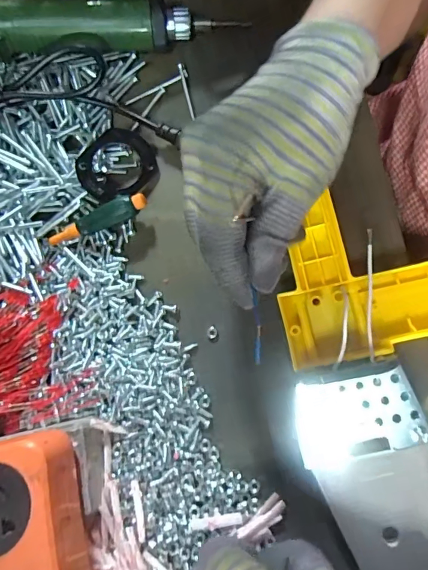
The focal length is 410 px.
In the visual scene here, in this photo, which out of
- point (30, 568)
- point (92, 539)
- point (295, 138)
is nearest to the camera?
point (295, 138)

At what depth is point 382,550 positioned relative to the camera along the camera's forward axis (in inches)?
9.06

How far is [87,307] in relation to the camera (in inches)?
11.67

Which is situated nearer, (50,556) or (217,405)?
(50,556)

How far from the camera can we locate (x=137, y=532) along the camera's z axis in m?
0.26

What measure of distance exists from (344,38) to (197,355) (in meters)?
0.21

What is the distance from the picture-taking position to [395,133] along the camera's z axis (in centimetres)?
28.0

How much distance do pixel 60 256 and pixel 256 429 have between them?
18.4cm

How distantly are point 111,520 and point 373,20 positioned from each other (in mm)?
321

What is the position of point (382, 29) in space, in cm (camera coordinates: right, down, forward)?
(9.6, -14.6, 20.8)

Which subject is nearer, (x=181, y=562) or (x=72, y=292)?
(x=181, y=562)

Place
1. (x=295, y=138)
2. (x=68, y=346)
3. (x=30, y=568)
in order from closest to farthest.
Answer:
(x=295, y=138), (x=30, y=568), (x=68, y=346)

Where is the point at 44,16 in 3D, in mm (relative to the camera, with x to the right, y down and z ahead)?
(-127, -203, 291)

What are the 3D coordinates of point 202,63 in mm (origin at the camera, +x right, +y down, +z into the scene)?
(-9, -184, 314)

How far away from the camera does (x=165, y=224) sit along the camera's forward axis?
0.991 ft

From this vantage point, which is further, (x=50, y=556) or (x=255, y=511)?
(x=255, y=511)

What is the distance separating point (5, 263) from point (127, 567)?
8.11 inches

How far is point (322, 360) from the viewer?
258mm

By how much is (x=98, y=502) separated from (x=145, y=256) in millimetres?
152

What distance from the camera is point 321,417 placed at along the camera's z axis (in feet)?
0.79

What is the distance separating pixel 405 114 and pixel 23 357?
0.30 metres

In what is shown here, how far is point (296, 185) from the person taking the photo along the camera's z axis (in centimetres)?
18.9

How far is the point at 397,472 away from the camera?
8.98 inches
